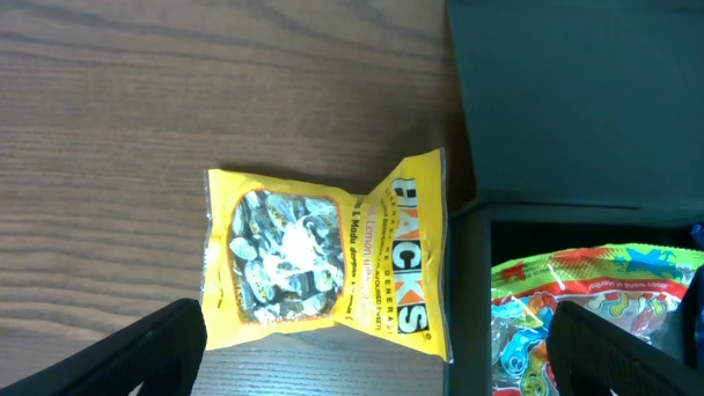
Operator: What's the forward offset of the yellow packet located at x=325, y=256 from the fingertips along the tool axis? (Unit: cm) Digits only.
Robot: 10.9
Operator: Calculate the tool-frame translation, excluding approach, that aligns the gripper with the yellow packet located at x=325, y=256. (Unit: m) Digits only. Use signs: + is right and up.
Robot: (-0.027, -0.060)
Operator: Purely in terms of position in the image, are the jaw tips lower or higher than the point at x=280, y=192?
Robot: lower
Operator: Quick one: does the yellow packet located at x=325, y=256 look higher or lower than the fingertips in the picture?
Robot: higher
